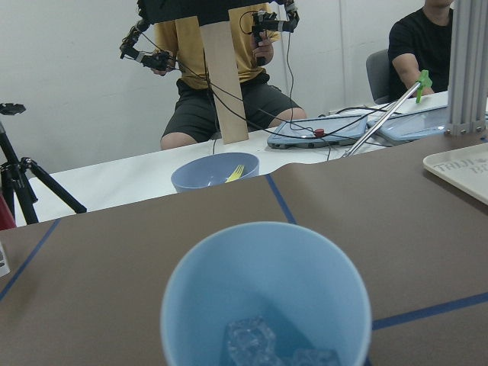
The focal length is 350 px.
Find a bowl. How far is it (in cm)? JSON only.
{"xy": [209, 171], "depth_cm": 84.9}
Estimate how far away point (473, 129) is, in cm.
67.3
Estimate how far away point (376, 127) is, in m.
1.012
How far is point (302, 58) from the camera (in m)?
2.469
